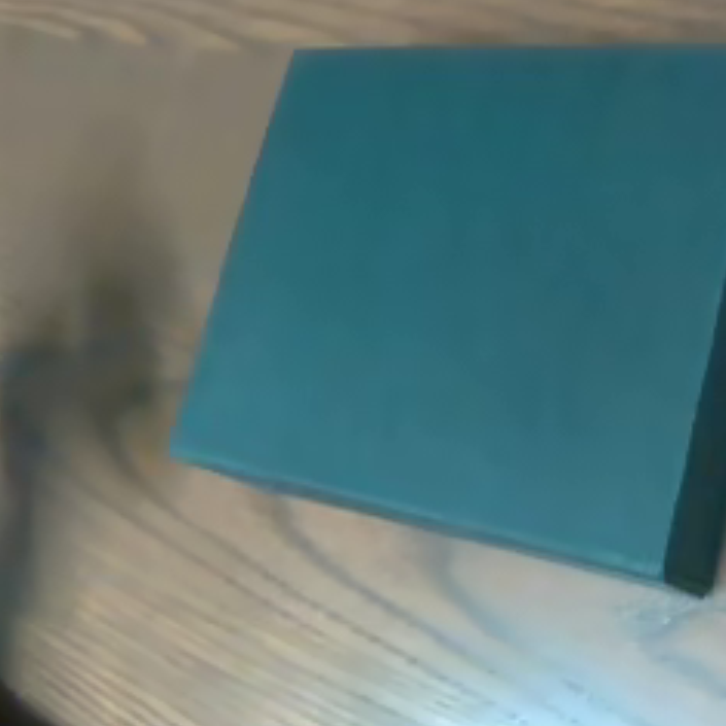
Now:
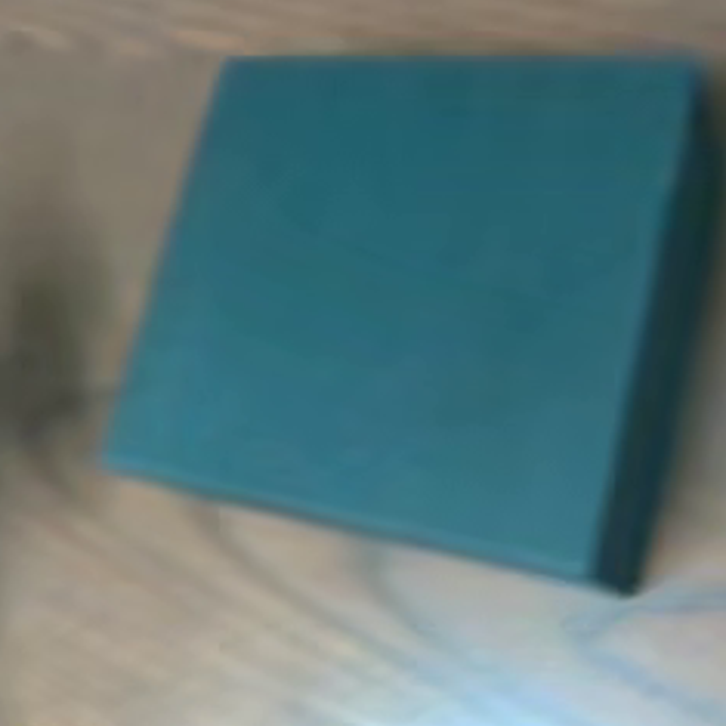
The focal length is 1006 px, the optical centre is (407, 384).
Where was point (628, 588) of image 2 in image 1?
[702, 588]
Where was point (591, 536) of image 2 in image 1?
[666, 538]
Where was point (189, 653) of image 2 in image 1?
[257, 643]
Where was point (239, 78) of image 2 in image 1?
[307, 72]
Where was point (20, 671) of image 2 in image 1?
[92, 656]
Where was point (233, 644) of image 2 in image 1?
[300, 634]
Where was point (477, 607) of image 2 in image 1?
[545, 603]
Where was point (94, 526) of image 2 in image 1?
[164, 515]
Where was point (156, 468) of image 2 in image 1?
[225, 460]
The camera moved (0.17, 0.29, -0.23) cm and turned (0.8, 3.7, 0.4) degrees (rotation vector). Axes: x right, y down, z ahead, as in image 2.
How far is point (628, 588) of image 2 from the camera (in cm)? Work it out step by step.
Same point in image 1: (702, 588)
Lens distortion: small
Without the rotation = (702, 588) rotated by (-0.8, -3.7, -0.4) degrees = (635, 597)
Shift in y = 597 - 588 = 9 px, too small to triangulate
Depth ≈ 36.9 cm
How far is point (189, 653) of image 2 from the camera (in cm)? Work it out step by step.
Same point in image 1: (257, 643)
Lens distortion: small
Without the rotation = (257, 643) rotated by (-0.8, -3.7, -0.4) degrees = (191, 662)
Shift in y = 662 - 653 = 9 px, too small to triangulate
Depth ≈ 45.4 cm
